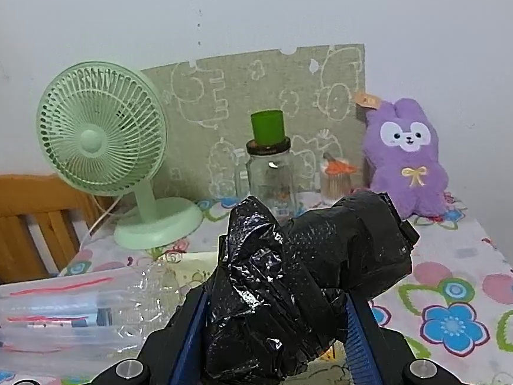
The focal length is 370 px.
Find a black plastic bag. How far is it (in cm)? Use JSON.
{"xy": [279, 286], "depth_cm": 10.4}
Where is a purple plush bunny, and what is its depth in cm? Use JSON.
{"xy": [401, 142], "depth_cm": 57.9}
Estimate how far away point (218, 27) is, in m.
0.603
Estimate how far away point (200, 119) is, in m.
0.685
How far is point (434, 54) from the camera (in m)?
0.599
